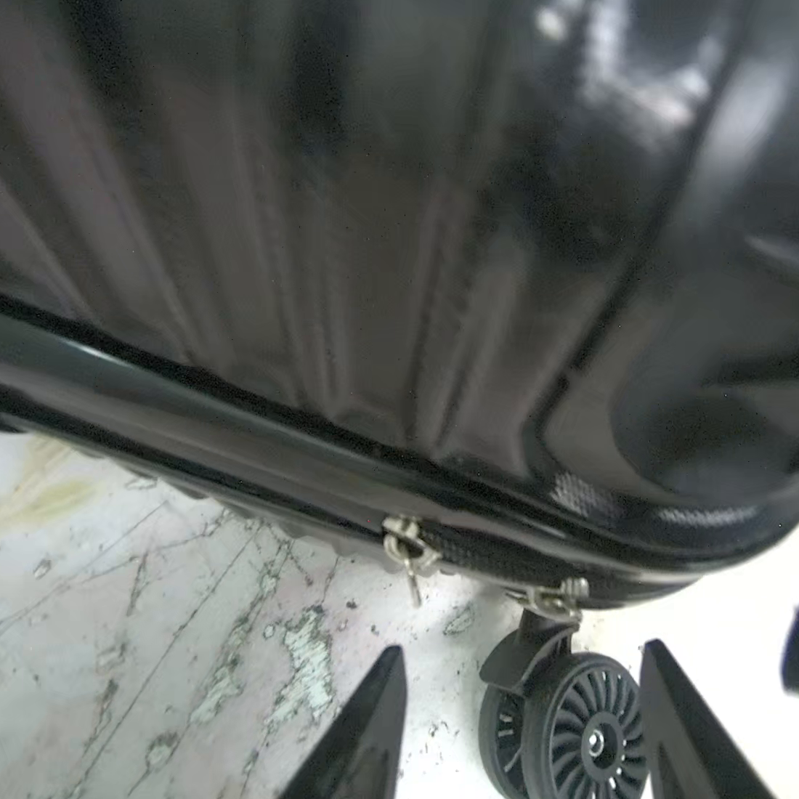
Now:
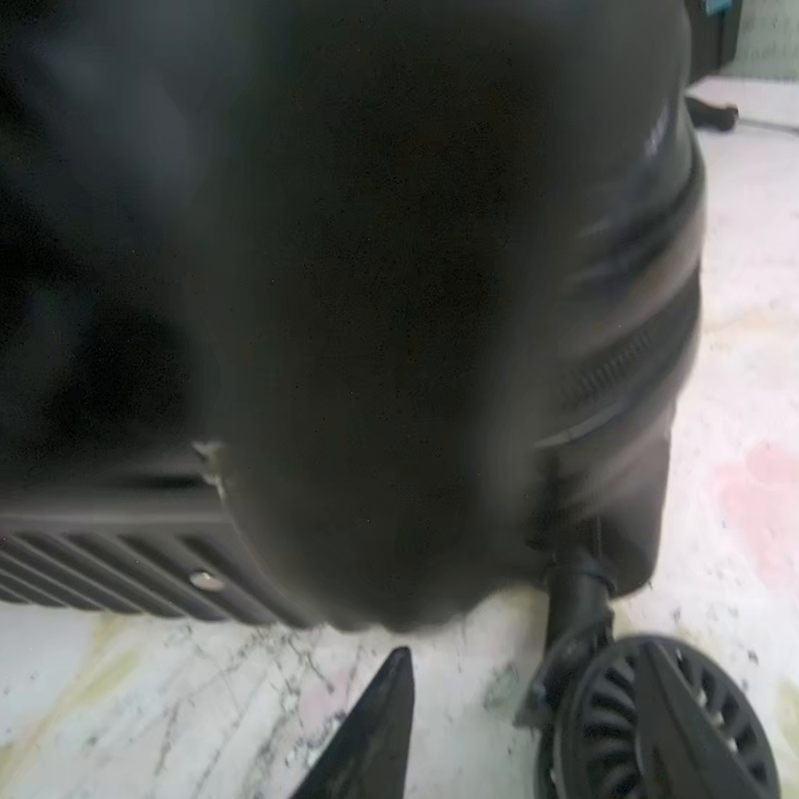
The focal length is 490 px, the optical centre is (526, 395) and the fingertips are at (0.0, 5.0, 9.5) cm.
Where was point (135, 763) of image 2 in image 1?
[101, 599]
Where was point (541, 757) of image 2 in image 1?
[501, 706]
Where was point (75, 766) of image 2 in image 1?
[28, 585]
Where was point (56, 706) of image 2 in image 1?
out of view
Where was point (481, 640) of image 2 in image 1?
[447, 582]
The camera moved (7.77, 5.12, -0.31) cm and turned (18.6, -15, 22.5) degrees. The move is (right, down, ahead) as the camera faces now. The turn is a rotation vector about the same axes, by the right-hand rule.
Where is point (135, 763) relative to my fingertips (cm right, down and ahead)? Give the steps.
Same point in image 1: (101, 599)
Lens distortion: small
Corrected for the turn = (101, 599) rotated by (-18.6, 15, -22.5) degrees = (354, 912)
Parallax in x = 354 - 135 = 219 px
Pixels from centre = 354 - 526 = -172 px
Depth = (focal length × move right - pixels from centre × move ahead) / parallax = (490 × 7.77 - (-172) × (-0.31)) / 219 = (3807.3 - 53.32) / 219 = 3753.98 / 219 = 17.1 cm
Right of the camera ≈ -13.7 cm
Down from the camera ≈ 12.1 cm
From the fingertips = (right, down, depth) - fingertips = (-13.7, 12.1, 17.1) - (0.0, 5.0, 9.5) = (-13.7, 7.1, 7.6) cm
Between the fingers? no
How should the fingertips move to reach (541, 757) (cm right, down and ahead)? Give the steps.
Same point in image 1: (501, 706)
Lens distortion: small
Corrected for the turn = (501, 706) rotated by (-18.6, 15, -22.5) degrees = (859, 979)
Parallax in x = 859 - 541 = 318 px
Pixels from centre = 859 - 526 = 333 px
Depth = (focal length × move right - pixels from centre × move ahead) / parallax = (490 × 7.77 - 333 × (-0.31)) / 318 = (3807.3 - (-103.23)) / 318 = 3910.53 / 318 = 12.3 cm
Right of the camera ≈ 0.4 cm
Down from the camera ≈ 8.5 cm
From the fingertips = (right, down, depth) - fingertips = (0.4, 8.5, 12.3) - (0.0, 5.0, 9.5) = (0.4, 3.5, 2.8) cm
Between the fingers? no
